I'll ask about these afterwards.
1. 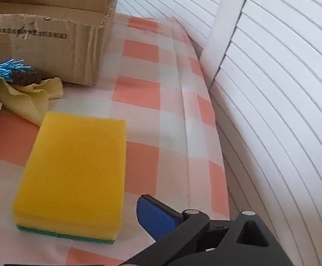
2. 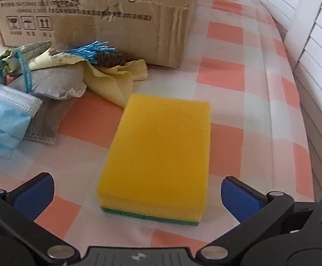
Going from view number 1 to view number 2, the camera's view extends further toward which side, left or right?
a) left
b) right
a) left
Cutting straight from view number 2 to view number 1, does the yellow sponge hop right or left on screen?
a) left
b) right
a) left
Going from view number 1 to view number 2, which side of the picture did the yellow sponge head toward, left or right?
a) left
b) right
b) right
